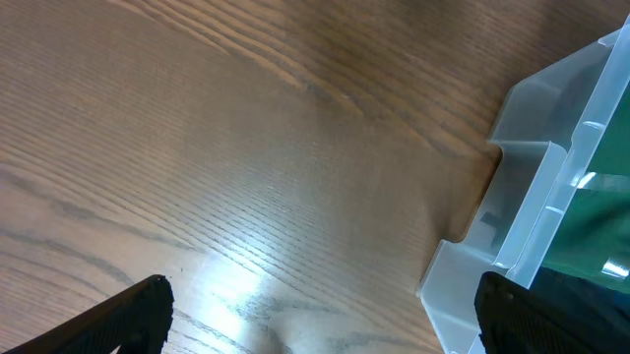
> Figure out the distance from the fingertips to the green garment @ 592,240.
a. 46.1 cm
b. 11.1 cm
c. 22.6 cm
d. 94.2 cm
c
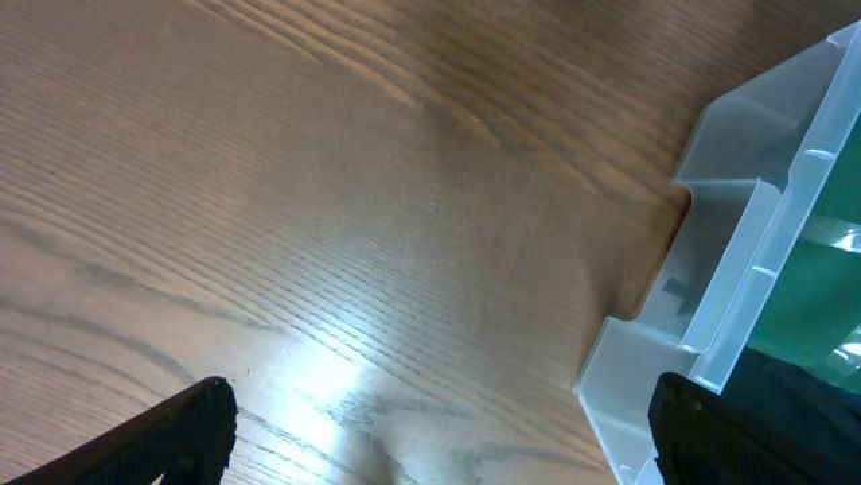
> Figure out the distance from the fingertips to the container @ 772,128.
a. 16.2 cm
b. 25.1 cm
b
